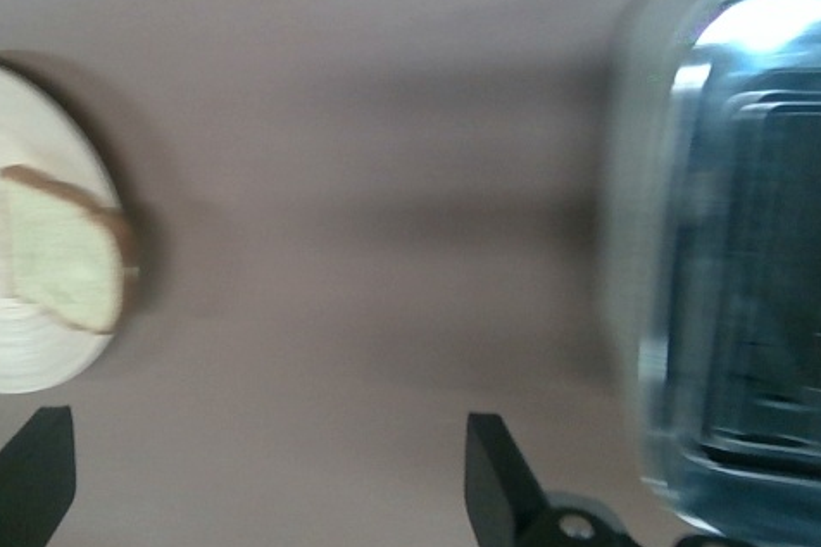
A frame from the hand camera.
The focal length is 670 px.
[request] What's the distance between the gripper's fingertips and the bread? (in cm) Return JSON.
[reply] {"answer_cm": 41.6}
